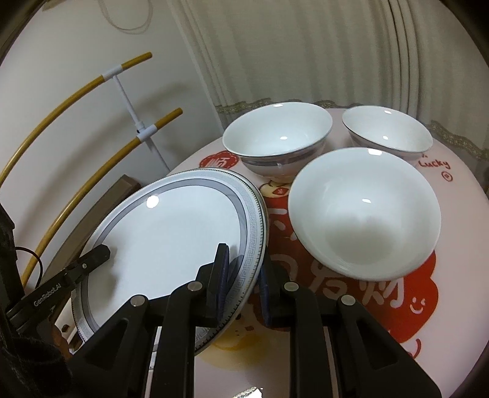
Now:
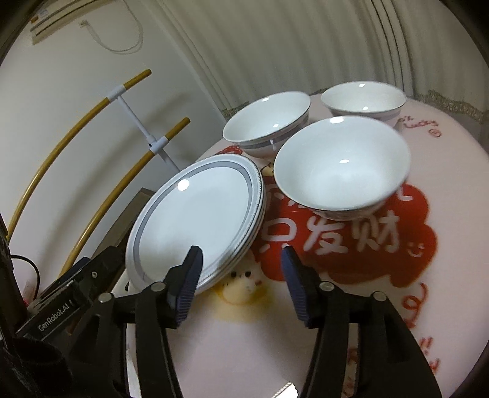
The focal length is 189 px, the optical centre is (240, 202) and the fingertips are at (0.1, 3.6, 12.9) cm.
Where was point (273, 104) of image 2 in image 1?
[286, 115]
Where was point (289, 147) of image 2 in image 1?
[309, 173]
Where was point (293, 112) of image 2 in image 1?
[308, 130]
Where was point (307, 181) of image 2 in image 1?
[321, 219]
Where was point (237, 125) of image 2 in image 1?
[239, 132]
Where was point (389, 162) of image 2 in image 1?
[416, 214]
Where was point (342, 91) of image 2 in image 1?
[365, 115]
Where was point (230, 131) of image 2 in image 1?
[230, 137]
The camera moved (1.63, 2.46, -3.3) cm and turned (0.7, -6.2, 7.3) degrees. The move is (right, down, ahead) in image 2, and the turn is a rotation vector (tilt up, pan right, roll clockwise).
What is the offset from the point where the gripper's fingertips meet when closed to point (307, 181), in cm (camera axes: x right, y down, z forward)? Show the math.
Same point in image 1: (321, 219)
Lens distortion: small
Without the rotation = (321, 219) rotated by (-0.7, 6.2, -7.3) degrees = (348, 210)
Parallax in x = 348 - 307 = 41 px
Pixels from centre = 348 - 240 = 108 px
Depth = (focal length * move right - pixels from centre * move ahead) / parallax = (189 * 1.63 - 108 * (-3.3)) / 41 = (308.07 - (-356.4)) / 41 = 664.47 / 41 = 16.2 cm
Right of the camera ≈ 6.0 cm
Down from the camera ≈ -1.9 cm
Offset = (right, down, depth) - fingertips = (6.0, -1.9, 16.2) - (0.1, 3.6, 12.9) = (5.9, -5.5, 3.3) cm
Between the fingers? no
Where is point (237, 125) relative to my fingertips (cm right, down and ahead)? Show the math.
Same point in image 1: (239, 132)
Lens distortion: small
Without the rotation = (239, 132) rotated by (-0.7, 6.2, -7.3) degrees = (251, 134)
Parallax in x = 251 - 237 = 14 px
Pixels from centre = 251 - 240 = 11 px
Depth = (focal length * move right - pixels from centre * move ahead) / parallax = (189 * 1.63 - 11 * (-3.3)) / 14 = (308.07 - (-36.3)) / 14 = 344.37 / 14 = 24.6 cm
Right of the camera ≈ -0.4 cm
Down from the camera ≈ -10.6 cm
Offset = (right, down, depth) - fingertips = (-0.4, -10.6, 24.6) - (0.1, 3.6, 12.9) = (-0.5, -14.2, 11.7) cm
Between the fingers? no
